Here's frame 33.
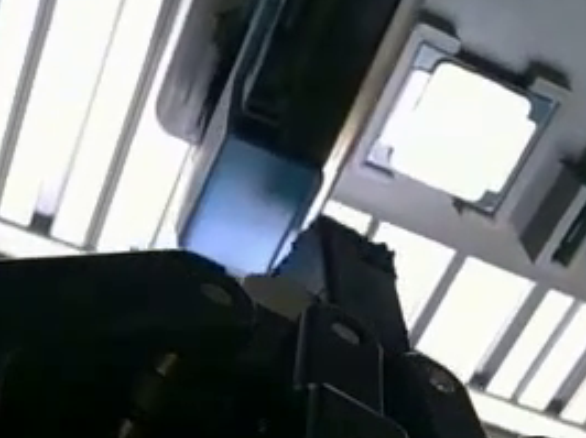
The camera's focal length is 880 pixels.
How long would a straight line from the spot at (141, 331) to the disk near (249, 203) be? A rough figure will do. 7 cm
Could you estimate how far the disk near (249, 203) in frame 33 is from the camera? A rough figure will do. 17 cm
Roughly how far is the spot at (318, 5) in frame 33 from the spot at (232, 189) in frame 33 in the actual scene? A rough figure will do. 4 cm
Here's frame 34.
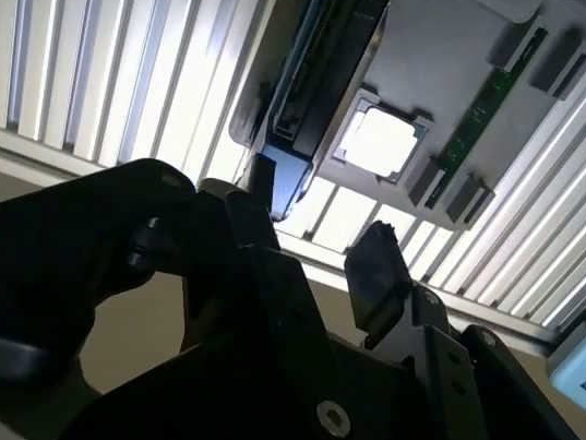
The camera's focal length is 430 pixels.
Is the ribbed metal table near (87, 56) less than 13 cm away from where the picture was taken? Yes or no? no
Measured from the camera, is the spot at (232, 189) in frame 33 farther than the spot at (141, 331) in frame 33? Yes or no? yes
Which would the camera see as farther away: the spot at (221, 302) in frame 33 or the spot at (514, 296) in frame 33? the spot at (514, 296) in frame 33
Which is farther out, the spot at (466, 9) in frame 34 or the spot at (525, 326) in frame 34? the spot at (525, 326) in frame 34
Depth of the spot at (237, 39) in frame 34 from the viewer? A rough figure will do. 29 cm
